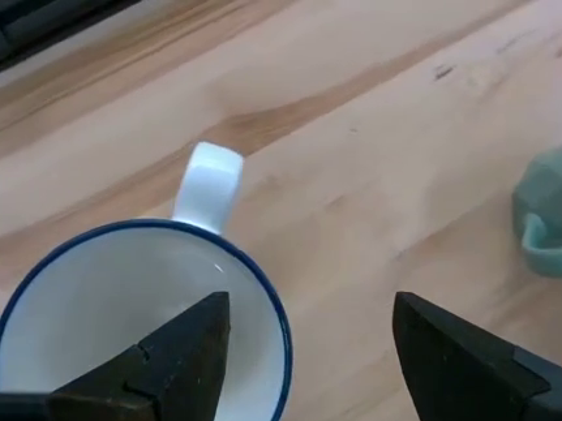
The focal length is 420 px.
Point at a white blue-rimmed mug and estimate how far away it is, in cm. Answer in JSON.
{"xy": [138, 267], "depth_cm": 11.8}
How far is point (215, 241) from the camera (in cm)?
12.0
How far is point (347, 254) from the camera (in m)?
0.235
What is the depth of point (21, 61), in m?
0.207
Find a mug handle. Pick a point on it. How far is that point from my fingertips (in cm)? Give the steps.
Where the fingertips would meet: pixel (318, 312), depth ≈ 11.0 cm
Mug handle: pixel (205, 200), depth ≈ 12.9 cm
Ahead = object depth − fingertip depth = 12.9 − 11.0 = 1.9 cm
Right of the fingertips ≈ -3.3 cm
Down from the fingertips ≈ -3.1 cm
Distance = √(ahead² + right² + down²) = √(1.9² + (-3.3)² + (-3.1)²) = 4.9 cm
